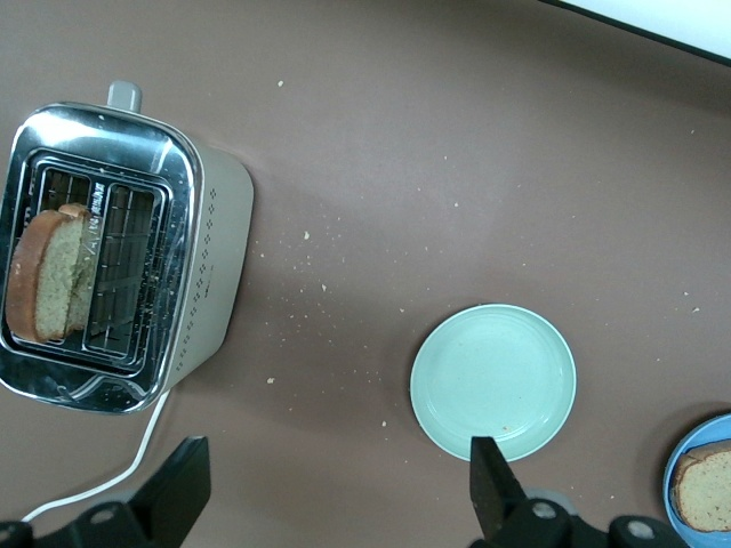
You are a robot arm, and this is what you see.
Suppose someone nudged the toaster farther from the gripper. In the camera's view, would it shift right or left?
left
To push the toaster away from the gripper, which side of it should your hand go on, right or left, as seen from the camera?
right
